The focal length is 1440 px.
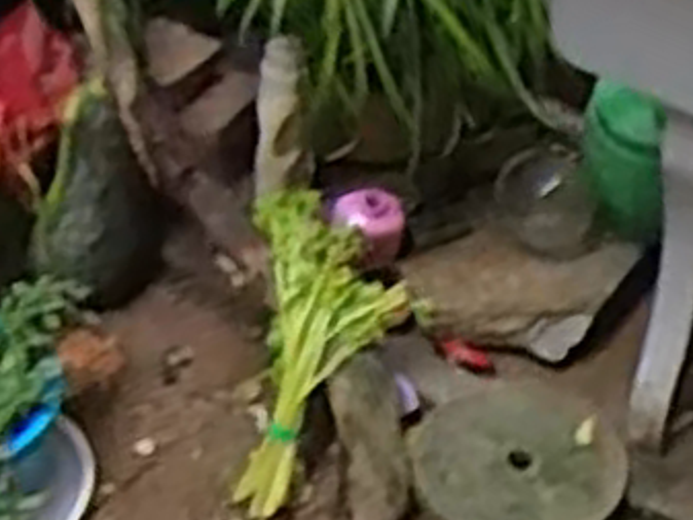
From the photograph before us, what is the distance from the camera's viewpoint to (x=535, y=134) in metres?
1.999

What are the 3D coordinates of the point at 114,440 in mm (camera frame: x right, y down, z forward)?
(-272, 215, 1778)

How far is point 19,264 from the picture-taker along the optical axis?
1822 millimetres

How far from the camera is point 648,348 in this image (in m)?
1.609

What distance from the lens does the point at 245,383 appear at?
5.866 ft

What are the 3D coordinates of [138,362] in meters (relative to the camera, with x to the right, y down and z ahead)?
(-0.252, 0.126, 1.835)

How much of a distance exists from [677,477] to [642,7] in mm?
598

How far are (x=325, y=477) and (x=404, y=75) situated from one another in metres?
0.483

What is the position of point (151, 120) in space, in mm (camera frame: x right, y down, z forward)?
(-228, -166, 1751)

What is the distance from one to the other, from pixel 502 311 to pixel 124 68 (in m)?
0.549

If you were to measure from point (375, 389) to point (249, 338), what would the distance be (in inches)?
8.29

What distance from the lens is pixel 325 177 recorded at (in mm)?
1863

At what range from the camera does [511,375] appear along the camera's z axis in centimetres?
176.4

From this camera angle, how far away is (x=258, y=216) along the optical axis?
5.456 feet

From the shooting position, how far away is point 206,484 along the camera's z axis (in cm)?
172.9

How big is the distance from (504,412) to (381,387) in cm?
14.6

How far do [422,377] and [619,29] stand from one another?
58.7 cm

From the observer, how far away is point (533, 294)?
1.822 meters
